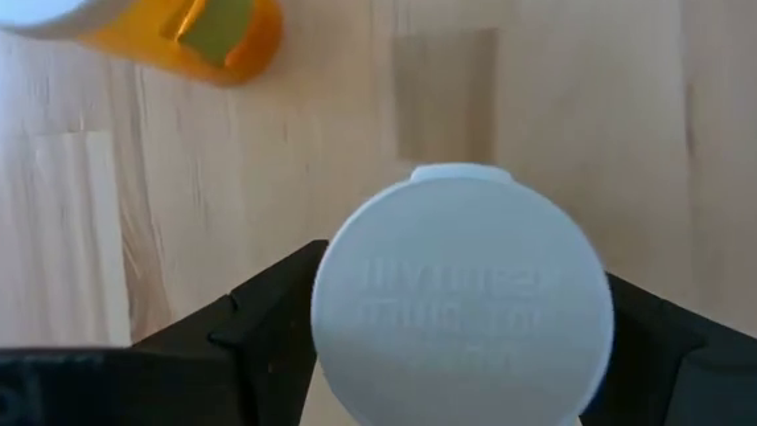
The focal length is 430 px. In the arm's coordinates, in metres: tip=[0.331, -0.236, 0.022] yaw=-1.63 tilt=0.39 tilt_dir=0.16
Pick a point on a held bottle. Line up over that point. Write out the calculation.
Held bottle: at (464, 310)
Spot straight below the gripper: (437, 266)
Offset right in the picture: about 0.004 m
Offset up in the picture: about 0.000 m
Picture right, in the arm's axes = (cos(yaw), sin(yaw)) = (cos(-1.63), sin(-1.63)) = (-0.059, -0.998)
Picture up, in the arm's axes = (-sin(yaw), cos(yaw)) = (0.998, -0.059)
Move = offset right * picture right + offset up * picture up = 0.004 * (-0.059, -0.998) + 0.000 * (0.998, -0.059) = (0.000, -0.004) m
New position = tip + move = (0.331, -0.236) + (0.000, -0.004) = (0.331, -0.240) m
Distance to move = sqrt(0.000^2 + (-0.004)^2) = 0.004 m
Already lined up (within 0.02 m)? 0.004 < 0.02, so yes
